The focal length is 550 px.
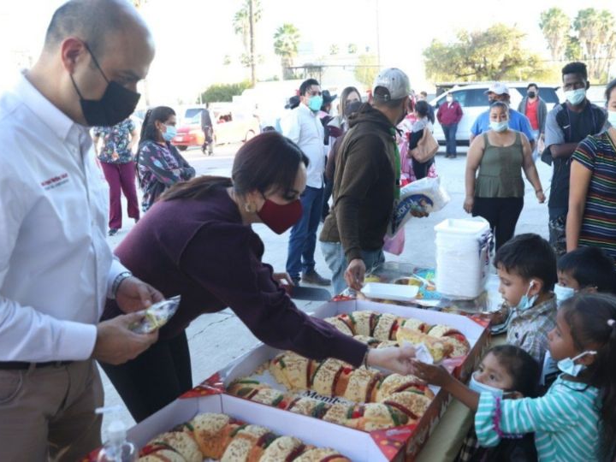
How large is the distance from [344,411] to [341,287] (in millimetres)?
1671

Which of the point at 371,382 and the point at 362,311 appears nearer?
the point at 371,382

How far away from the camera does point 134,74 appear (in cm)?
139

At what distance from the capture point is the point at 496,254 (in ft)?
7.48

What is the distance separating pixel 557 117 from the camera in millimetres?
4600

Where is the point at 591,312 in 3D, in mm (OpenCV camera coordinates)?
(859, 247, 1648)

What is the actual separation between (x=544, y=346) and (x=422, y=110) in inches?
288

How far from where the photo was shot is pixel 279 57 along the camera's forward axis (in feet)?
158

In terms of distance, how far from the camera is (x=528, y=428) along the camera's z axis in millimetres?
1588

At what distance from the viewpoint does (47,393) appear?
4.61 feet

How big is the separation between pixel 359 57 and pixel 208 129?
126 feet

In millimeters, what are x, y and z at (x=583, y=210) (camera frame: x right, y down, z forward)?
(1361, -99, 2693)

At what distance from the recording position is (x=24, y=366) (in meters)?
1.34

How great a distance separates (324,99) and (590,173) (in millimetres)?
6464

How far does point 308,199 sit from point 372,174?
2.58 metres

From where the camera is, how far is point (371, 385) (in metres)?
1.77

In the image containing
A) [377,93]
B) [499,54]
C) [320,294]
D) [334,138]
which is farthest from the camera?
[499,54]

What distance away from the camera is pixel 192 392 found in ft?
5.46

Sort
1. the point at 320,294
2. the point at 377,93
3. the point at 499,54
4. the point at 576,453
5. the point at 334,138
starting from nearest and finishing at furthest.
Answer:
the point at 576,453 < the point at 377,93 < the point at 320,294 < the point at 334,138 < the point at 499,54

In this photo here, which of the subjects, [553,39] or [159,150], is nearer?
[159,150]

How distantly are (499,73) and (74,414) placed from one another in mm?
35585

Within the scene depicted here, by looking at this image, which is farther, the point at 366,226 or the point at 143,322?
the point at 366,226

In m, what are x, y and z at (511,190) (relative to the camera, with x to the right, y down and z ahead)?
(1.69, -0.34, 4.54)
